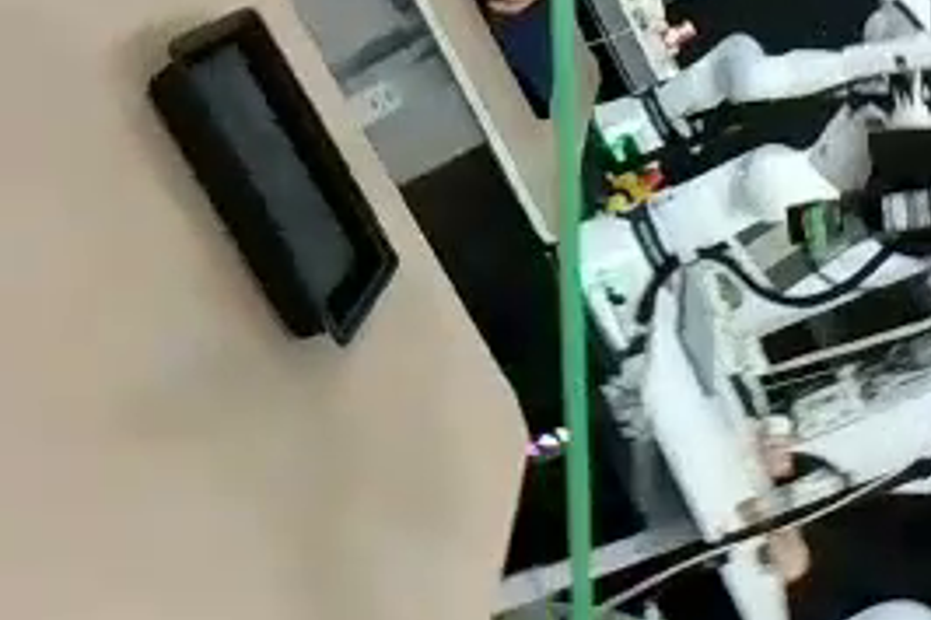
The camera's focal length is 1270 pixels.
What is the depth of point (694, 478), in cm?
215.2
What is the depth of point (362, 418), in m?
0.724
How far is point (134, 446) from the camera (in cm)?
50.5
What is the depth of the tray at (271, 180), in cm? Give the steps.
Physical span ~ 18.9 cm
Edges: (190, 31), (359, 322)
Apparent span = sqrt((359 - 190)**2 + (322 - 31)**2) = 337 px
Depth = focal length * physical span / apparent span = 1270 * 18.9 / 337 = 71.2 cm
